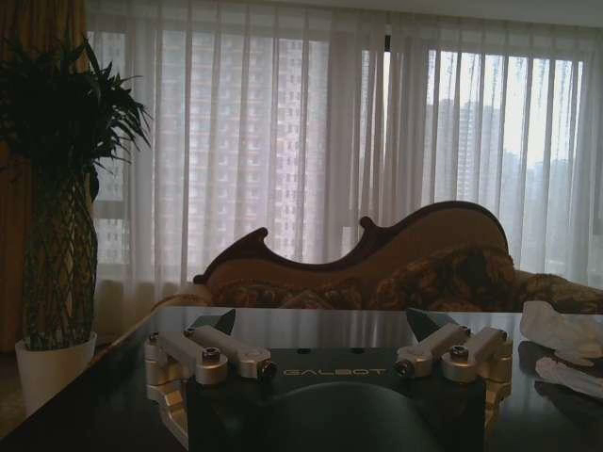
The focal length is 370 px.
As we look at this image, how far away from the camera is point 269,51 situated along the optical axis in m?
2.456

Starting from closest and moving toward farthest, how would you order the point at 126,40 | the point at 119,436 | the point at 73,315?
the point at 119,436 < the point at 73,315 < the point at 126,40

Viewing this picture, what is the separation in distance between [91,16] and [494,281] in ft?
9.245

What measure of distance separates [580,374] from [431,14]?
9.029ft

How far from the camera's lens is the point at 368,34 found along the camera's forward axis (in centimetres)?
251.6

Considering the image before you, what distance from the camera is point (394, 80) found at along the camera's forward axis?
2564 millimetres

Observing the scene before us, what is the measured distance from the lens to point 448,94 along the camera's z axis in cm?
260.0

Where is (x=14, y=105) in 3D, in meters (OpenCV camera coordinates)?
(-1.218, -0.523, 1.565)

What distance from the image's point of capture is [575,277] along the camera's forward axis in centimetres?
268.2

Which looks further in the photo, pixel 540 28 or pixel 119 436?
pixel 540 28

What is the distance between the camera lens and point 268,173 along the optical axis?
2.491m

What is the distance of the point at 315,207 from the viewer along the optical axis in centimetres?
252.9

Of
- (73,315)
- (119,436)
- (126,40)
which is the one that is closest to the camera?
(119,436)

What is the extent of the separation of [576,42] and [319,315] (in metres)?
3.138

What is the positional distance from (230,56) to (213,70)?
0.464ft

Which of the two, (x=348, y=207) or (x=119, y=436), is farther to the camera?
(x=348, y=207)

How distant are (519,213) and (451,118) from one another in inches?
33.11

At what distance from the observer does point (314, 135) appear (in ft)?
8.222

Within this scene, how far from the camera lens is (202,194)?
8.073ft

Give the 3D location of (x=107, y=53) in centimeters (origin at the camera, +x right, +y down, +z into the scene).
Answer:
(-125.4, -113.7, 238.2)

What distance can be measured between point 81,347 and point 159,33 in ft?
6.362

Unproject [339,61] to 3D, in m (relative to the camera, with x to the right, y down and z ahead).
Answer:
(0.250, -1.131, 2.499)
